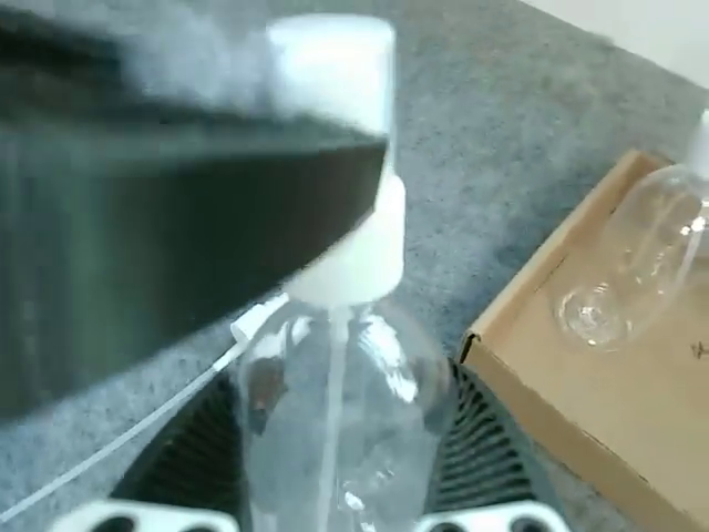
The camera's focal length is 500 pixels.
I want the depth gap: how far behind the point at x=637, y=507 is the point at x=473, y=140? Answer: 5.4 in farther.
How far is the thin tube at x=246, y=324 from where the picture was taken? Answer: Somewhere near 9.0 in.
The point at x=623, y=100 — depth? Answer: Somewhere near 14.0 in.
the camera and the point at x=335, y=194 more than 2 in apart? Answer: yes
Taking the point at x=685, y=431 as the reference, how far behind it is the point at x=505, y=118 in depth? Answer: by 4.8 in
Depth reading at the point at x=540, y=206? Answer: Estimated at 11.7 in.
